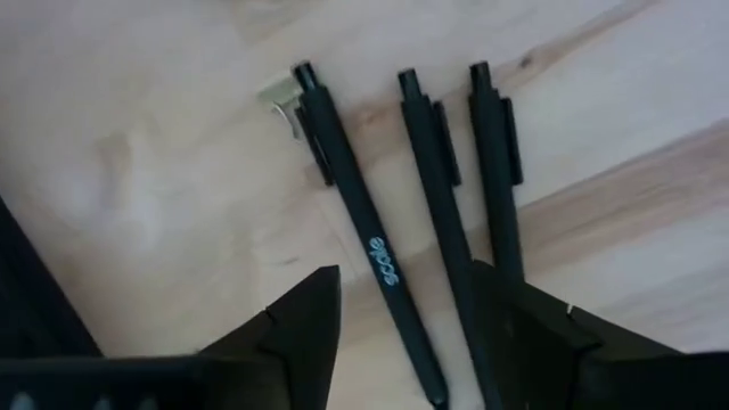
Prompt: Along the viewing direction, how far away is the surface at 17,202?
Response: 170 millimeters

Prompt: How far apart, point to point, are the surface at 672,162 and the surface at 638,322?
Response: 60 millimeters

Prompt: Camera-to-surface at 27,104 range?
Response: 157 millimeters

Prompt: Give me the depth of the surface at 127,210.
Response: 161 millimeters

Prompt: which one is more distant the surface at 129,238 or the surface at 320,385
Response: The surface at 129,238

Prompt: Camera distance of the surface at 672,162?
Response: 122 millimeters

